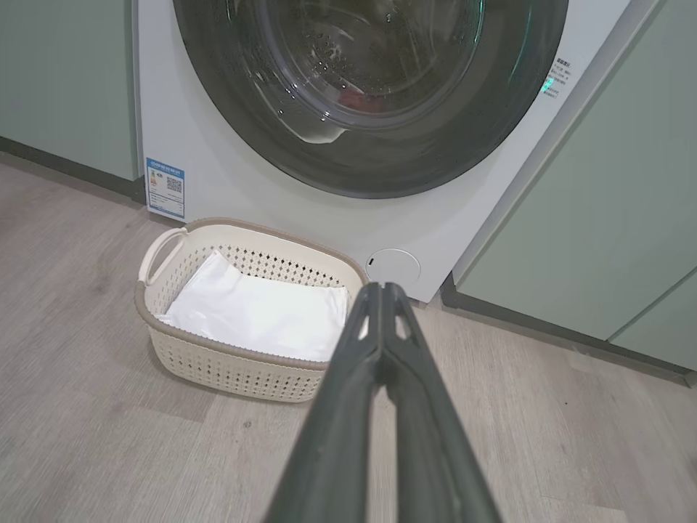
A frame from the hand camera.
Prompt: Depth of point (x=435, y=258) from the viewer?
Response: 0.702 m

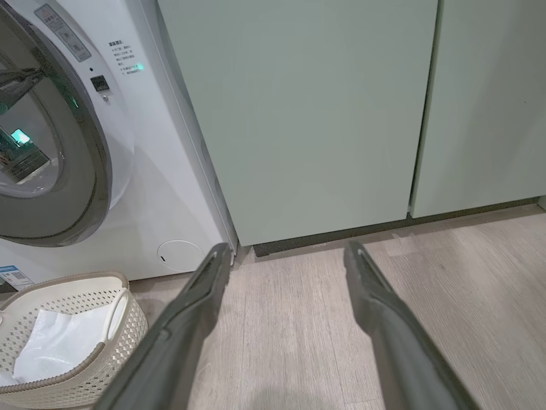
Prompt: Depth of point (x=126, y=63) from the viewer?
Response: 0.427 m

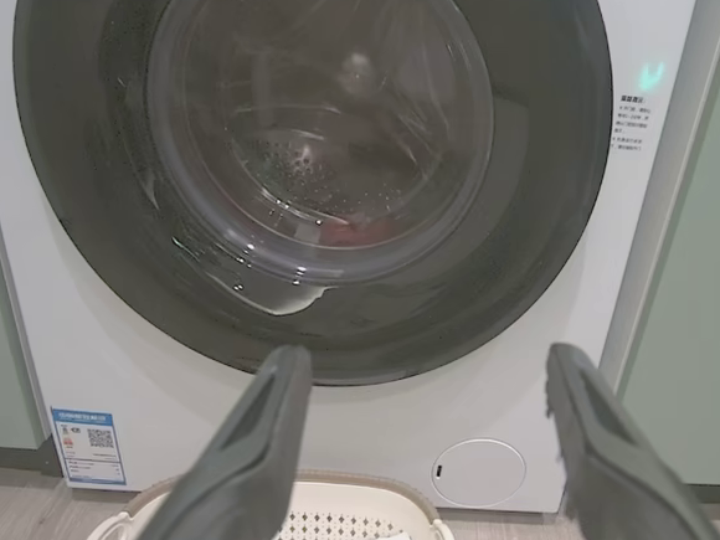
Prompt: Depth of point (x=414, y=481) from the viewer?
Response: 0.734 m

